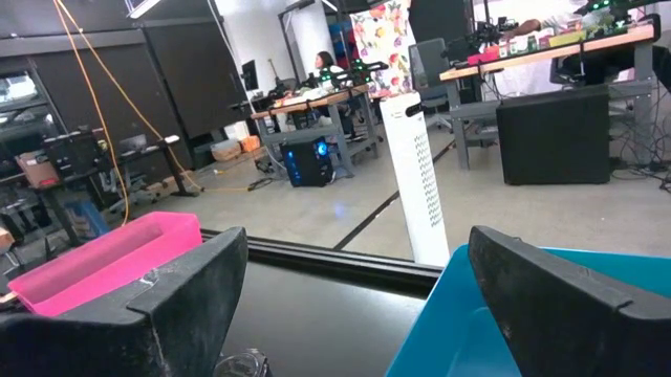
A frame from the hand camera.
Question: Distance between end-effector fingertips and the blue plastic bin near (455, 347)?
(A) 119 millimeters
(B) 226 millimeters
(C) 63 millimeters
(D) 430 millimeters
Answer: B

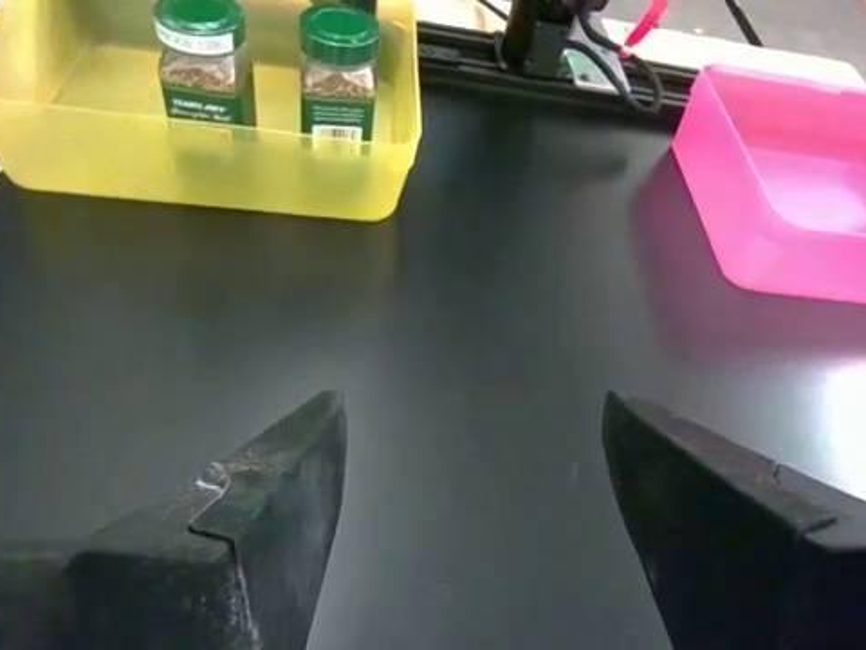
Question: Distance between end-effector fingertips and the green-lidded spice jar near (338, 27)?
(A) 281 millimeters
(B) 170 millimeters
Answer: A

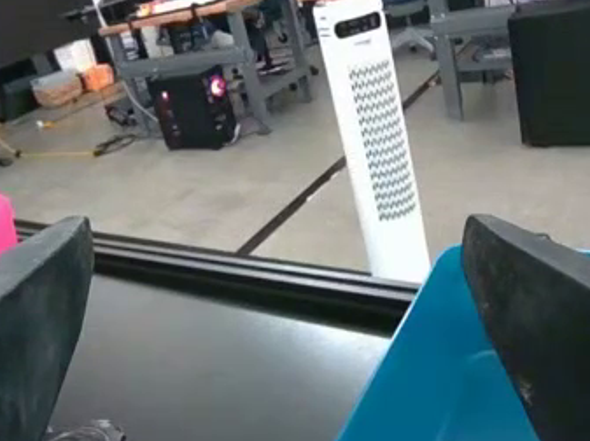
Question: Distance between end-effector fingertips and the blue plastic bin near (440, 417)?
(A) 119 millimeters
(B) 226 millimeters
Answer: B

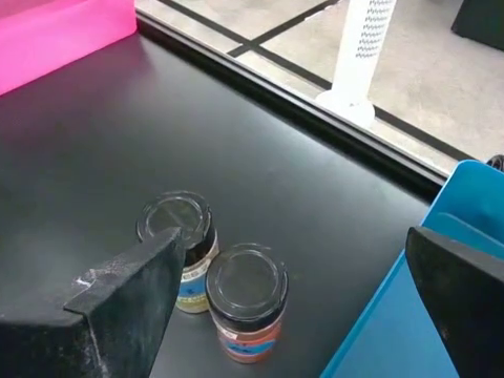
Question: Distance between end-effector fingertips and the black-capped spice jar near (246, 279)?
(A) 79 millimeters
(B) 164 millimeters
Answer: A

